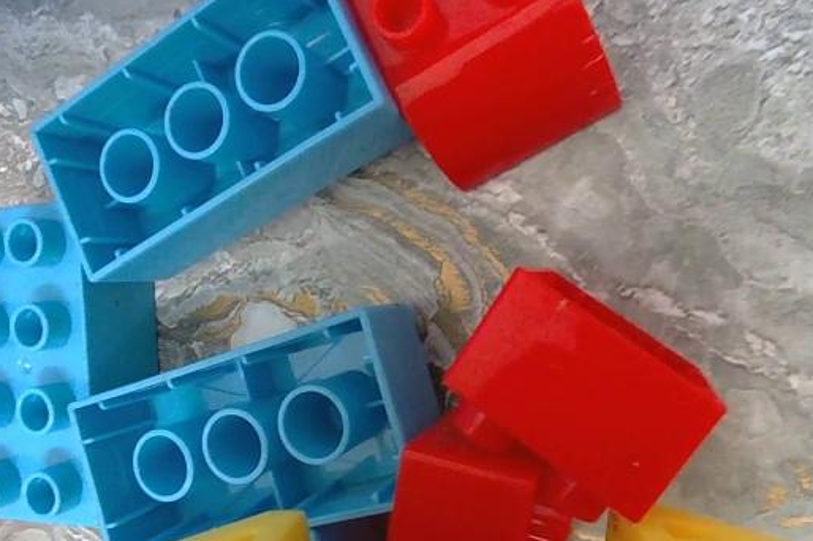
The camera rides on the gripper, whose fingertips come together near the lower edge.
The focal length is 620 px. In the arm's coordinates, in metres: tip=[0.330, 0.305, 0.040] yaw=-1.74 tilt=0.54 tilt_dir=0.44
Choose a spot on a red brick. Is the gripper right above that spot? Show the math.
Red brick: at (576, 396)
Where the gripper would land: (458, 535)
Error right in the image ≈ 0.018 m
Error up in the image ≈ 0.022 m
Image right, in the arm's axes = (cos(yaw), sin(yaw)) = (cos(-1.74), sin(-1.74)) = (-0.168, -0.986)
Image up, in the arm's axes = (-sin(yaw), cos(yaw)) = (0.986, -0.168)
Move = error right × image right + error up × image up = 0.018 × (-0.168, -0.986) + 0.022 × (0.986, -0.168) = (0.019, -0.021) m
Target = tip + move = (0.330, 0.305) + (0.019, -0.021) = (0.349, 0.284) m
Length of the move = √(0.019² + (-0.021)²) = 0.028 m
Lined up (within 0.02 m)? 0.028 ≥ 0.02, so no
